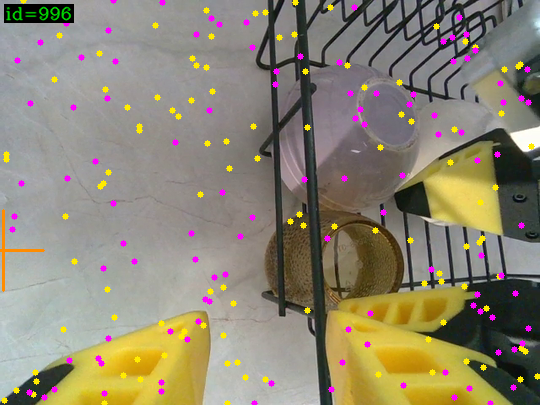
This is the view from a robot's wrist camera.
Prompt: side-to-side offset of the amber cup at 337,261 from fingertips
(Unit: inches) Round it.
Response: Right by 2 in

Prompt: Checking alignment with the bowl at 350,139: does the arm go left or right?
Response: Right

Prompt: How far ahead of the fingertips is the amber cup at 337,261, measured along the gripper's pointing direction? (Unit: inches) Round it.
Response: 6 in

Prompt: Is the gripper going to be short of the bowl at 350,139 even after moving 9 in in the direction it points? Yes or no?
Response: No

